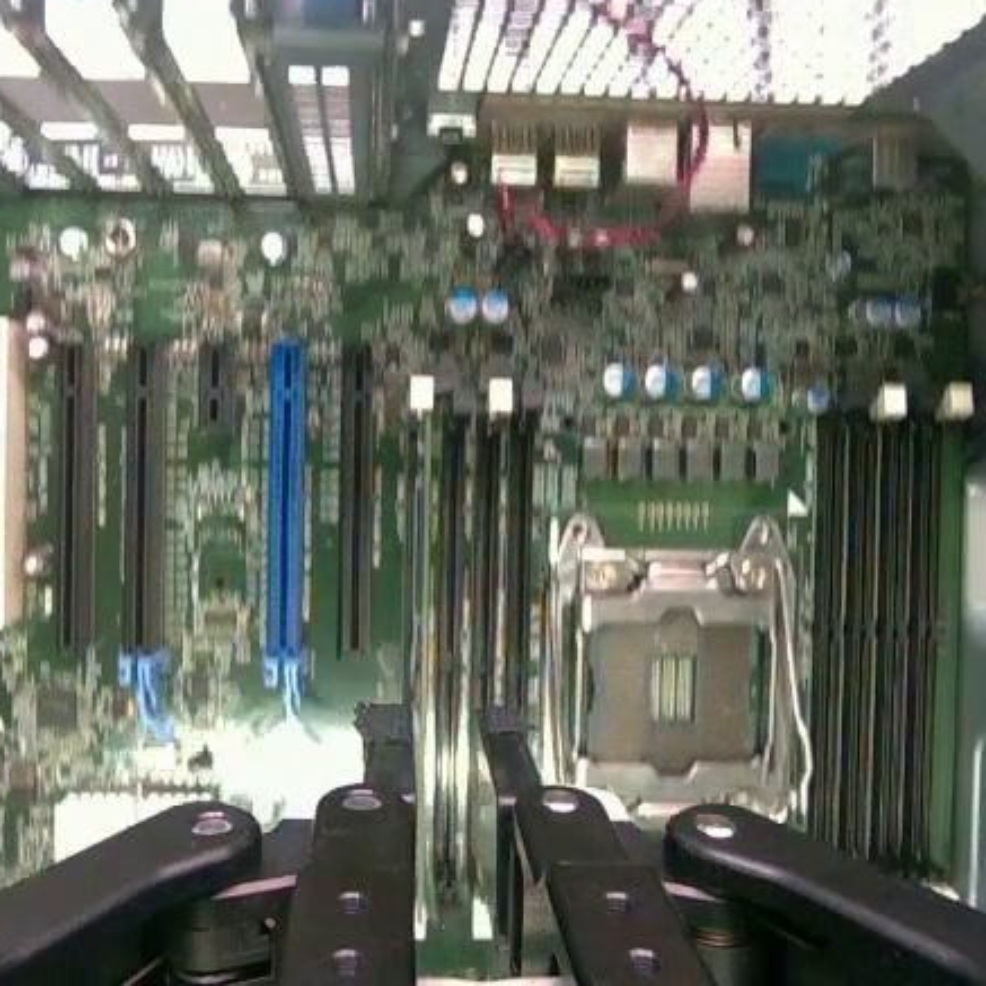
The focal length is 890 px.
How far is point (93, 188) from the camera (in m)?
0.253
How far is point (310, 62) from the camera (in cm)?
16.4
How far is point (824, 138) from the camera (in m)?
0.251
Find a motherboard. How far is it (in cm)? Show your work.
Location: (251, 472)
Edge pixels: (429, 186), (429, 905)
Size in pixels = 905 - 186 = 719 px
Actual size ≈ 21.2 cm
Depth = focal length * actual size / size in pixels = 890 * 21.2 / 719 = 26.2 cm
